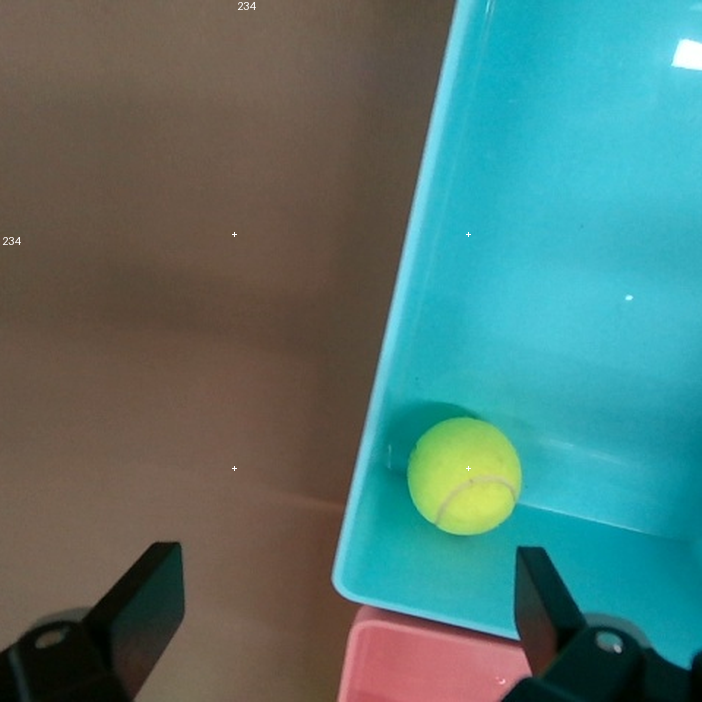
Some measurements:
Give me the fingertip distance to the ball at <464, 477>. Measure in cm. 14.4 cm
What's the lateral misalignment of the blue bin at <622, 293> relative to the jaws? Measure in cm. 13.7 cm right
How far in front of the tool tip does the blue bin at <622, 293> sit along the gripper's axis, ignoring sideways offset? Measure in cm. 15.0 cm
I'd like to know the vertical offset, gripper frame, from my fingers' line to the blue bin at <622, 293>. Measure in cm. 7.5 cm up
